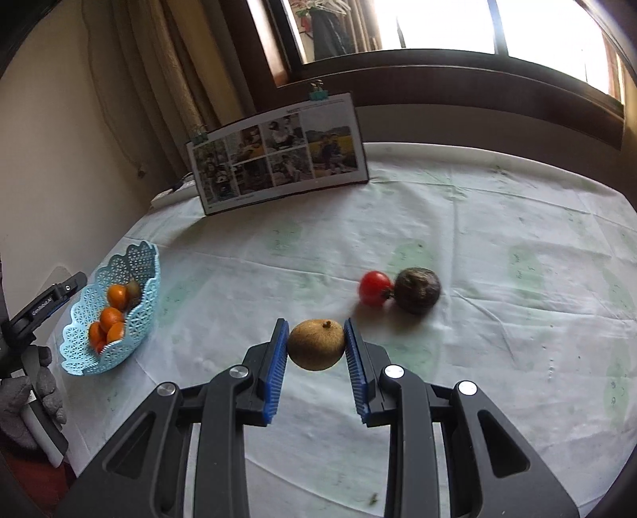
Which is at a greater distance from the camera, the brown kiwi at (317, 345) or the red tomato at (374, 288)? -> red tomato
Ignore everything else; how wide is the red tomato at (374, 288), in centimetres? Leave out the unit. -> 3
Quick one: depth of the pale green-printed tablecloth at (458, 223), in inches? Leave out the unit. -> 9
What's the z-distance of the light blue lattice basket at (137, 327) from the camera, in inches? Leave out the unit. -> 8
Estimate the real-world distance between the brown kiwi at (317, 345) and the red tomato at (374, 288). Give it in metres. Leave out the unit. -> 0.09
